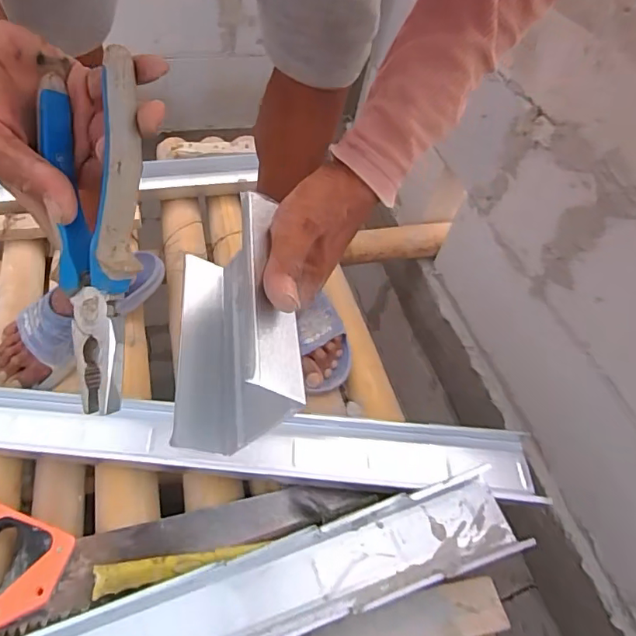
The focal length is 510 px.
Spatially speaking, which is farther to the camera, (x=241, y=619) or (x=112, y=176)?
(x=241, y=619)

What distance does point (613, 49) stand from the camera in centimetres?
62.4

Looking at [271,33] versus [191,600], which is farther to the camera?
[191,600]

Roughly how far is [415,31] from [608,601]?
0.77m

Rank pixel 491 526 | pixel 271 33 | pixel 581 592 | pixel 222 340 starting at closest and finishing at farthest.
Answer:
pixel 222 340 → pixel 271 33 → pixel 491 526 → pixel 581 592

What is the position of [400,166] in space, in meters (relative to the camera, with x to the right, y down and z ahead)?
(0.051, -0.103, 0.335)

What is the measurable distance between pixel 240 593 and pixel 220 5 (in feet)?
3.55

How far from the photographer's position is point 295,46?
0.43 metres

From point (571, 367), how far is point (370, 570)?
0.40m

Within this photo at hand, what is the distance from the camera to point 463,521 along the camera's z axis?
0.62m

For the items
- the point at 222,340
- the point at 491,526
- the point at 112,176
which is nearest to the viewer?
the point at 112,176

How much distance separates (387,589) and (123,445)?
33.2 cm

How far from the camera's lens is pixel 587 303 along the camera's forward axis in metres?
0.74

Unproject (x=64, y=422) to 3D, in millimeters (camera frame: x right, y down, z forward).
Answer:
(-330, 130, 637)

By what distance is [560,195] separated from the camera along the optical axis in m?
0.75

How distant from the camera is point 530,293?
2.733 ft

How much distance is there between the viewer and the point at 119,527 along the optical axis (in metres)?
0.61

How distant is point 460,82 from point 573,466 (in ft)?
2.17

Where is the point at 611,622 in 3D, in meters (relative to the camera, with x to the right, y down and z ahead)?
(0.350, 0.364, 0.797)

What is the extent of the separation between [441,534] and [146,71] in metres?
0.56

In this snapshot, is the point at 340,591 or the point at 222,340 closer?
the point at 222,340

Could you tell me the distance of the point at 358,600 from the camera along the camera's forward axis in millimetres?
576

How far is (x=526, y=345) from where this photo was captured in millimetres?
859
